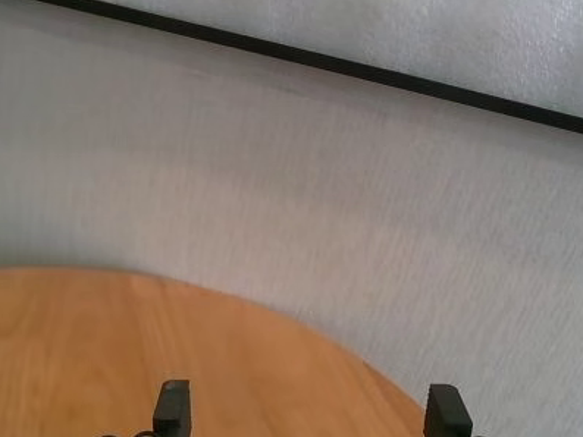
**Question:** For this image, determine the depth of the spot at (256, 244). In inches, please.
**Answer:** 22.0in or so.

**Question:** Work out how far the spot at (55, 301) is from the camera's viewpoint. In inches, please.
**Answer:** The camera is 20.0in from the spot at (55, 301).

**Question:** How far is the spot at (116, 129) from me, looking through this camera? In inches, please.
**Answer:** Roughly 21.2in from the viewpoint.

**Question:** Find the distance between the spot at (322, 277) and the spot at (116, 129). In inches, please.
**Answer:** My estimate is 9.4in.

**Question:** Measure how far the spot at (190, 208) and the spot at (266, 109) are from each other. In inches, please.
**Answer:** About 4.9in apart.

